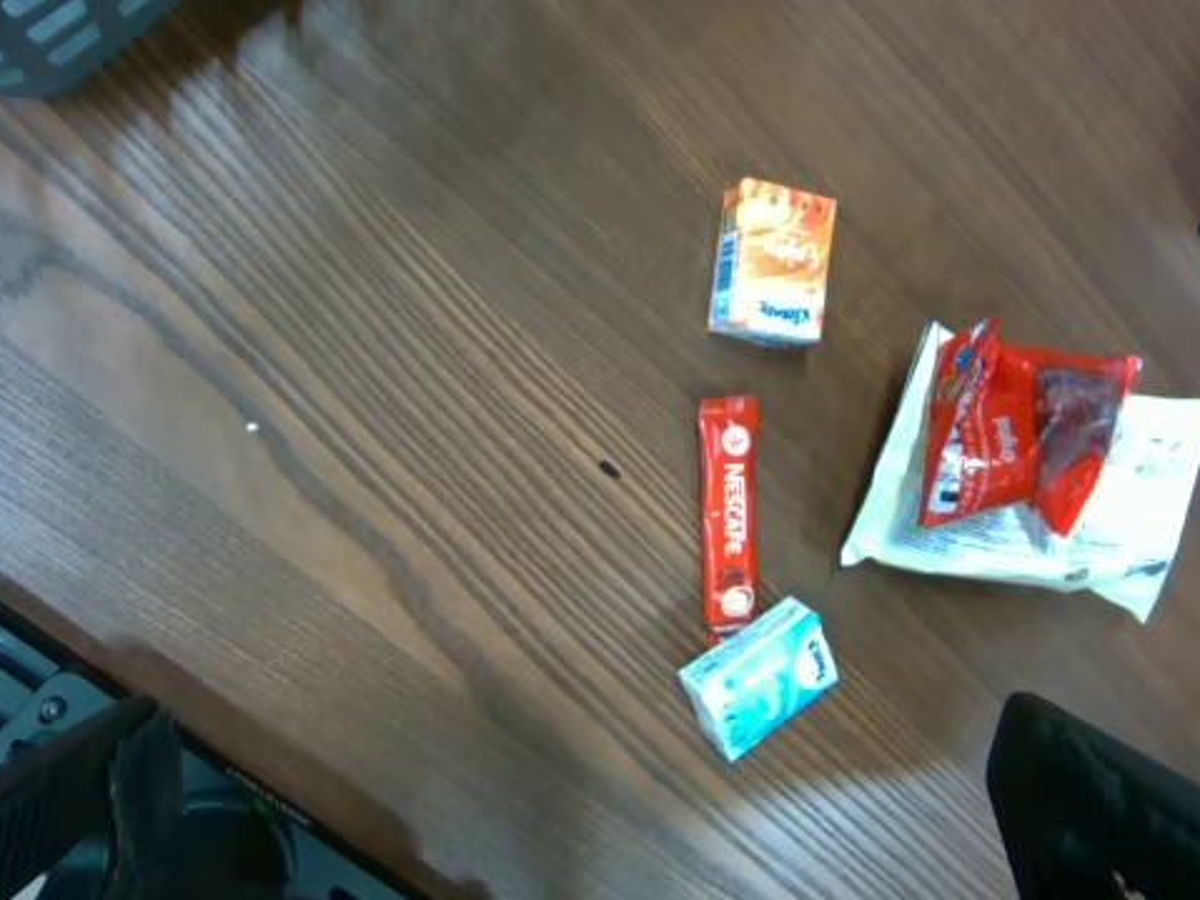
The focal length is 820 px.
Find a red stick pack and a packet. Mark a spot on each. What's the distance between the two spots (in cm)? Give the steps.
Red stick pack: at (730, 414), depth: about 41.3 cm
Packet: at (770, 277), depth: about 39.7 cm
Gap in the image plane: about 6.9 cm
Depth gap = 41.3 - 39.7 = 1.6 cm
Total distance = sqrt(gap in the image plane^2 + depth gap^2) = sqrt(6.9^2 + 1.6^2) = 7.1 cm
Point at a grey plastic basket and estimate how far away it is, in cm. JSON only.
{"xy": [13, 46], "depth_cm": 26.8}
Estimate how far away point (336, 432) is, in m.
0.369
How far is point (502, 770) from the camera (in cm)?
39.8
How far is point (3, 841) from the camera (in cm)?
6.8
